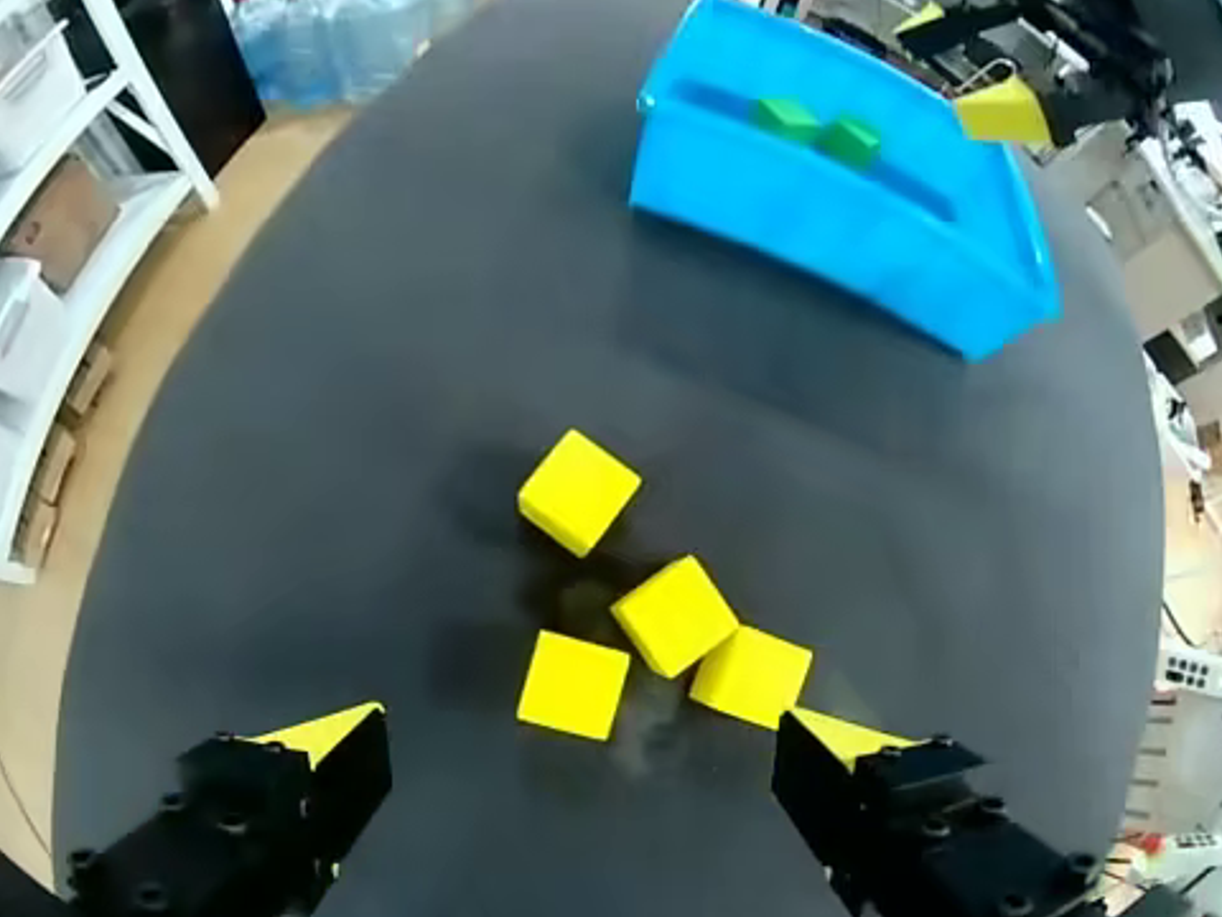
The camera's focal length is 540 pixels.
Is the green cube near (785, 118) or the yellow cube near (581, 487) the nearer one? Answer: the yellow cube
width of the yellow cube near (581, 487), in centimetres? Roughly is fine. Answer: around 3 cm
